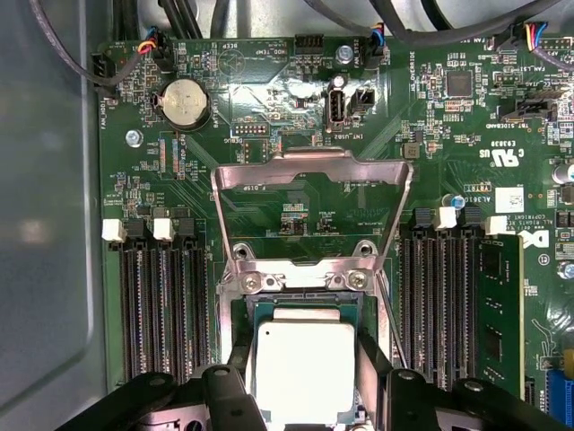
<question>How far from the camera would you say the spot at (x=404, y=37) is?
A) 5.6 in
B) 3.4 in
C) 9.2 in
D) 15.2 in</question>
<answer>A</answer>
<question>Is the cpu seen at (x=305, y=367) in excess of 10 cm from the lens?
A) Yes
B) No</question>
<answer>A</answer>
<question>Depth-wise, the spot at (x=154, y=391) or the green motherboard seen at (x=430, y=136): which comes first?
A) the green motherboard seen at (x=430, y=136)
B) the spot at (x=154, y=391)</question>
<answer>B</answer>
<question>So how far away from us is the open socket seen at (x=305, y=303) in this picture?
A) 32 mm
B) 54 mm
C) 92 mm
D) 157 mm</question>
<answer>D</answer>
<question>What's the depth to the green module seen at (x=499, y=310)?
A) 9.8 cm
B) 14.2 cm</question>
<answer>B</answer>
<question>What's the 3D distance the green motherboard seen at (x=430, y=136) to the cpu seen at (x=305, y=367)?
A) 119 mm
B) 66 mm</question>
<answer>A</answer>
